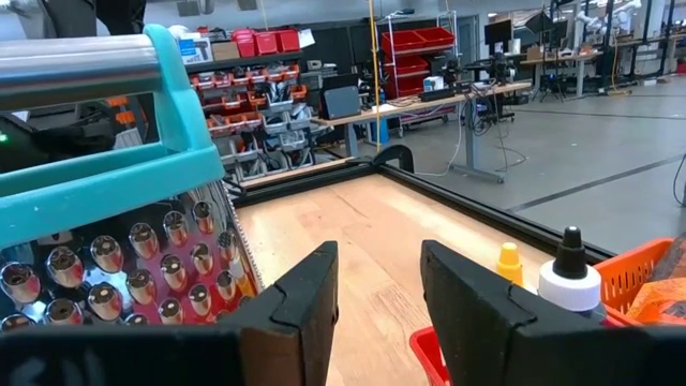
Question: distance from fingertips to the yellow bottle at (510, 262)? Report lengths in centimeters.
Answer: About 8.8 centimeters

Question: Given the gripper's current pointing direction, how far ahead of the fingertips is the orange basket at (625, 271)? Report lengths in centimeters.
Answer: About 11.7 centimeters

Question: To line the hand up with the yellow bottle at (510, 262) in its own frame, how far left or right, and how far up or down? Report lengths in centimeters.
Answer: 6.8 centimeters to the right, then 3.2 centimeters down

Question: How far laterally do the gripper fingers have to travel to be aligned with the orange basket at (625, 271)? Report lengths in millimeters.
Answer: 192 millimeters to the right

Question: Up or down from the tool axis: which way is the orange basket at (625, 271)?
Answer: Down

